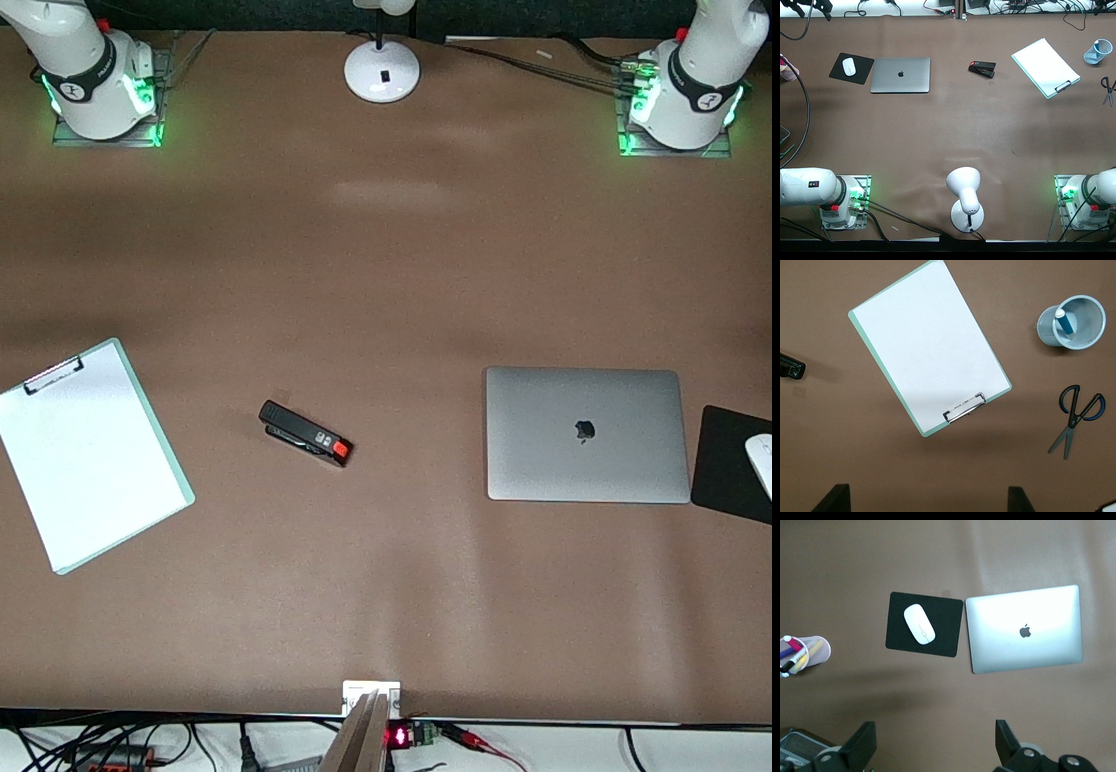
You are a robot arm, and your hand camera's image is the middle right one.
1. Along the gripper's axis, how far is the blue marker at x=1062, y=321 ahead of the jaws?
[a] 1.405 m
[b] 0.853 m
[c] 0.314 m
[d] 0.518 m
[c]
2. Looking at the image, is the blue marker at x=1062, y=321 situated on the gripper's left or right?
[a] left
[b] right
[b]
